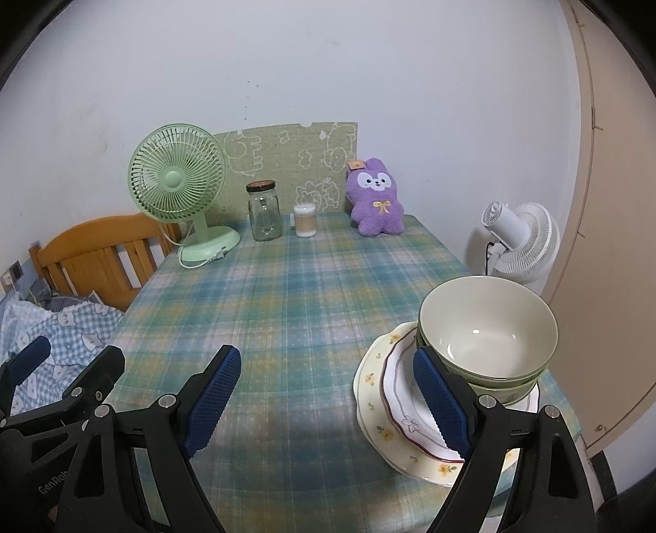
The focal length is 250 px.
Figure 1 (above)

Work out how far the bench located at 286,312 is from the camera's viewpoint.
38.7 cm.

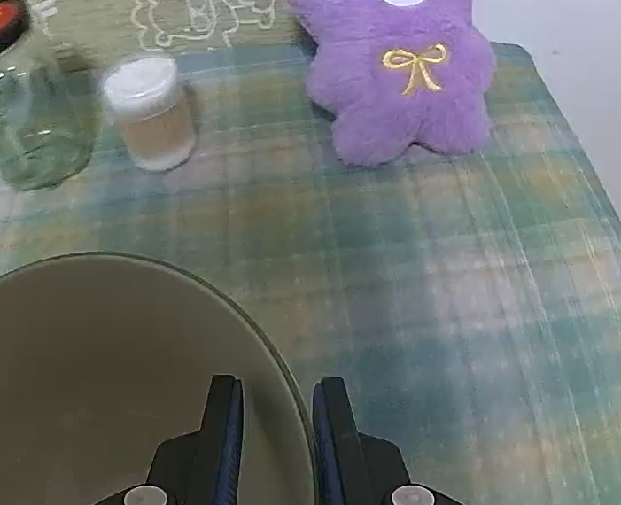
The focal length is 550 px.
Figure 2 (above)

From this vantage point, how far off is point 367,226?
35.5 cm.

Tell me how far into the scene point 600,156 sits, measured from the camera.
63.1 cm.

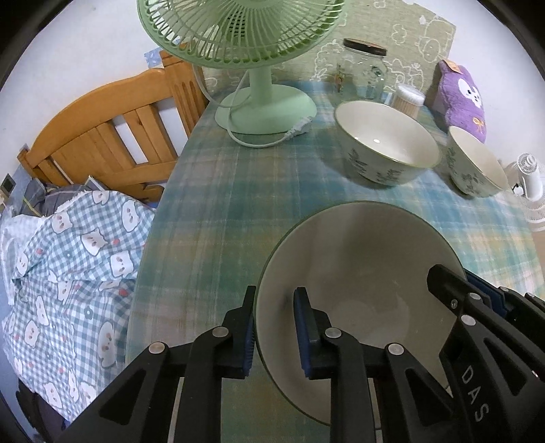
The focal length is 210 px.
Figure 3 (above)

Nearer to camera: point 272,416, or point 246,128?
Point 272,416.

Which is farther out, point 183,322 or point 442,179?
Point 442,179.

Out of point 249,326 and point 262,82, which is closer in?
Point 249,326.

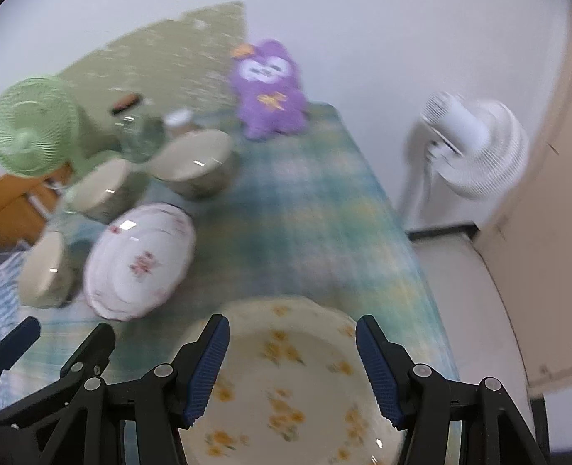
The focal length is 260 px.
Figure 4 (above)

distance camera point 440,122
44.6 cm.

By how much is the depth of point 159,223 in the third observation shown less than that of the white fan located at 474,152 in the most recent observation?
25.7 cm.

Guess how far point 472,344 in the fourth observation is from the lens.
80.2 cm.

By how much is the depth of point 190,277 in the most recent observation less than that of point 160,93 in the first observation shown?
15.0 cm.

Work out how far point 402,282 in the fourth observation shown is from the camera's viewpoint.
26.7 cm.

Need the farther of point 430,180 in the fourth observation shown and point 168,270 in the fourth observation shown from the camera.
Point 430,180 in the fourth observation shown.

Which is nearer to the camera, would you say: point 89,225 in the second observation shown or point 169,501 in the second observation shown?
Point 169,501 in the second observation shown.

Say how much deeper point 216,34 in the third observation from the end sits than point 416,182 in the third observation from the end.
8.1 cm.

